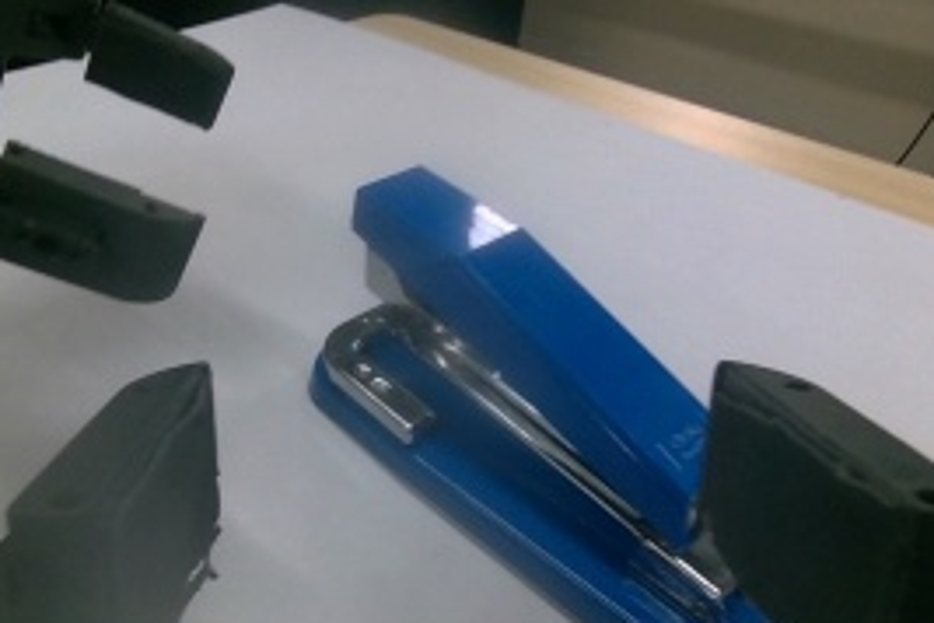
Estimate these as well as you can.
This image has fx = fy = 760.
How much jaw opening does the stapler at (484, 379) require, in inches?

2

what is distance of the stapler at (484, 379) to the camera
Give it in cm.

19

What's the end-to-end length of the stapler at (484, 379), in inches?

5

